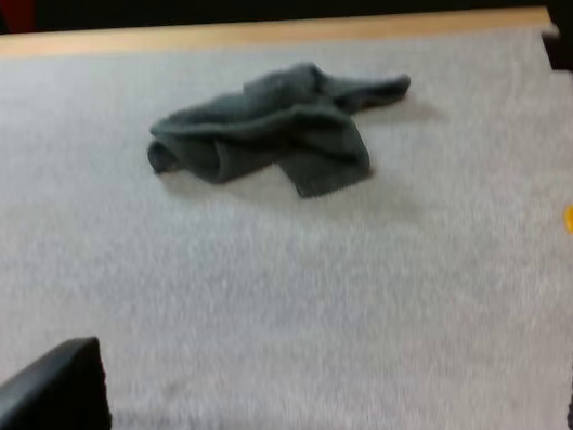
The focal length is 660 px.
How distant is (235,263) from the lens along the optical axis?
1.593 feet

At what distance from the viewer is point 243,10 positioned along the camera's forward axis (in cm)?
98.9

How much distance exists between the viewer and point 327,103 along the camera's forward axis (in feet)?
1.786

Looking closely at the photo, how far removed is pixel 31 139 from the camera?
653mm

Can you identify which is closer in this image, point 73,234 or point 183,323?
point 183,323

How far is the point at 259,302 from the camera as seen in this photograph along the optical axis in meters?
0.453

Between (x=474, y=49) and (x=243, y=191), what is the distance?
0.298 meters

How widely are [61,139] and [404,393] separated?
426mm

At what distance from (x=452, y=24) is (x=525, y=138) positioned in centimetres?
23.1

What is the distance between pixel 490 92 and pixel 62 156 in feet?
1.312

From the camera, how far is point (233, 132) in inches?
21.13

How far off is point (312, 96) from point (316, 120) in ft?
0.075

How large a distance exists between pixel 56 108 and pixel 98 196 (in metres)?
0.167

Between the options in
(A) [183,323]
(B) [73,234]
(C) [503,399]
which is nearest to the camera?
(C) [503,399]

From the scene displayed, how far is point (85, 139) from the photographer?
64.0 centimetres

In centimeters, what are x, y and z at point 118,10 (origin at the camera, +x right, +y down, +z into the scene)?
(-27.3, -33.4, 109.9)

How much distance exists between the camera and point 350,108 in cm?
58.4

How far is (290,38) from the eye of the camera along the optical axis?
0.735m

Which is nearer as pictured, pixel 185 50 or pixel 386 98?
pixel 386 98

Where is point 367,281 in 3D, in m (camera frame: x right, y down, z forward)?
(0.056, 0.046, 0.453)

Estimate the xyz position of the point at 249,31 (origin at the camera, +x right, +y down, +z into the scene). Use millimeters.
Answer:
(-42, -208, 758)

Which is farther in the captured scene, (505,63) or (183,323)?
(505,63)

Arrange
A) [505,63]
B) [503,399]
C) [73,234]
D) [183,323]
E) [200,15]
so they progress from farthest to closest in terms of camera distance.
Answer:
[200,15]
[505,63]
[73,234]
[183,323]
[503,399]
